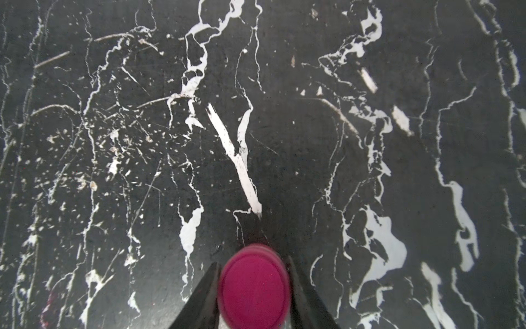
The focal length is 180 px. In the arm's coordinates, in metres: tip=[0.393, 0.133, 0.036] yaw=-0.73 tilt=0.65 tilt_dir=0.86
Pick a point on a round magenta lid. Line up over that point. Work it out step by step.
Round magenta lid: at (255, 287)
Where the gripper would land: (256, 271)
Error right in the image ≈ -0.001 m
Error up in the image ≈ -0.001 m
Image right, in the arm's axes = (cos(yaw), sin(yaw)) = (cos(-0.73), sin(-0.73)) = (0.745, -0.667)
Image up, in the arm's axes = (-sin(yaw), cos(yaw)) = (0.667, 0.745)
Move = error right × image right + error up × image up = -0.001 × (0.745, -0.667) + (-0.001) × (0.667, 0.745) = (-0.001, 0.000) m
New position = tip + move = (0.393, 0.133) + (-0.001, 0.000) = (0.392, 0.133) m
Length of the move = √((-0.001)² + 0.000²) = 0.001 m
Lined up already (within 0.02 m)? 0.001 < 0.02, so yes
